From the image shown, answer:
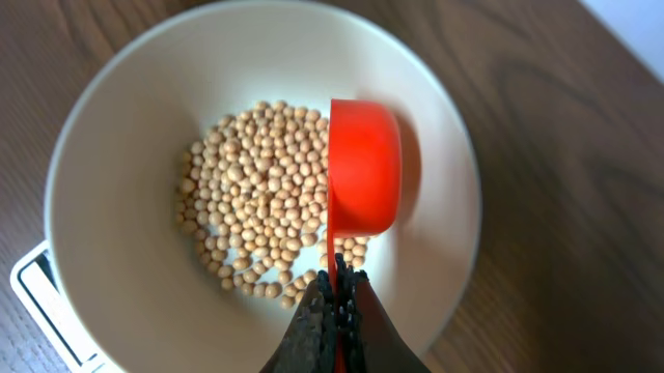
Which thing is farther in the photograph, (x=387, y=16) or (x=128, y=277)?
(x=387, y=16)

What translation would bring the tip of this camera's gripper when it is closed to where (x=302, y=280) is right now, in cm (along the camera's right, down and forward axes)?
(-1.4, 1.7, 8.9)

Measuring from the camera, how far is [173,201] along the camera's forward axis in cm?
18.4

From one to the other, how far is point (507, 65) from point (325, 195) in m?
0.196

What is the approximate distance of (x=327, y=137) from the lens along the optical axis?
19.6cm

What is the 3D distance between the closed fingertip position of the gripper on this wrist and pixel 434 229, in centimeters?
7.6

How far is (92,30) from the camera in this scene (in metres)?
0.242

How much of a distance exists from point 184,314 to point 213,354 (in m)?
0.025

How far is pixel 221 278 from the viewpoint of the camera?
18.0 cm

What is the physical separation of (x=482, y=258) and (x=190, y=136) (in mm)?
210

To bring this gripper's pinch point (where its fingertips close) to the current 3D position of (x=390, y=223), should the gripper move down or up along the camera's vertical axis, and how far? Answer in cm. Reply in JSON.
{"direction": "up", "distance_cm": 1.9}

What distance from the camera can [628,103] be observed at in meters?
0.275

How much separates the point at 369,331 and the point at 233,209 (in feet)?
0.450

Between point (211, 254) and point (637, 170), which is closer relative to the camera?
point (211, 254)

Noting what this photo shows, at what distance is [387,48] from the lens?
0.485 ft

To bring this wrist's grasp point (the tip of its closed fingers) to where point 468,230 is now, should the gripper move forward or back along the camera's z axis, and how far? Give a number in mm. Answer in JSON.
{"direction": "forward", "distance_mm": 40}

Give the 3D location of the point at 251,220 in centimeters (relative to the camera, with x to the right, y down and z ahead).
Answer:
(-4.1, 1.9, 18.1)

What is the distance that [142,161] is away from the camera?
0.164m

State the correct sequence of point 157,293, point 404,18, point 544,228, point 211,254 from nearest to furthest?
1. point 157,293
2. point 211,254
3. point 544,228
4. point 404,18

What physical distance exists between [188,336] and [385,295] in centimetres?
9.1

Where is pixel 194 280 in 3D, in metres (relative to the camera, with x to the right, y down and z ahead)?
(-0.069, 0.049, 0.173)

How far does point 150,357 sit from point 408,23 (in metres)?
0.274

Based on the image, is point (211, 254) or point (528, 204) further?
point (528, 204)

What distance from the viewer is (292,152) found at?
0.626 ft

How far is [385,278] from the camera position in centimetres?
17.4

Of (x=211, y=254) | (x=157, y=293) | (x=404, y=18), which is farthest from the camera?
(x=404, y=18)

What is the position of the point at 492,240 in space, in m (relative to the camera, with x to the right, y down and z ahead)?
(0.118, 0.041, 0.243)
